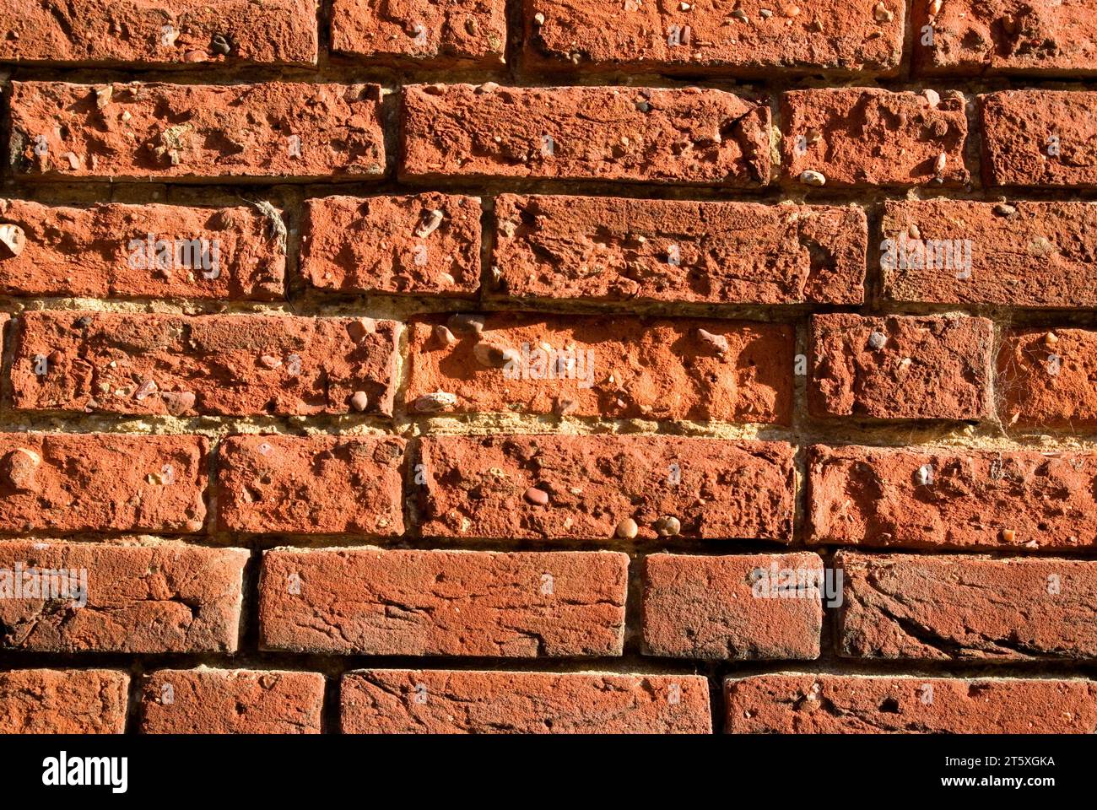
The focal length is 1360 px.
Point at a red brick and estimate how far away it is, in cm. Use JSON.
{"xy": [202, 364], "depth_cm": 79.2}
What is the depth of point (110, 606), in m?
0.788
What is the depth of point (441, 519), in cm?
78.6
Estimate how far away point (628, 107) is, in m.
0.801
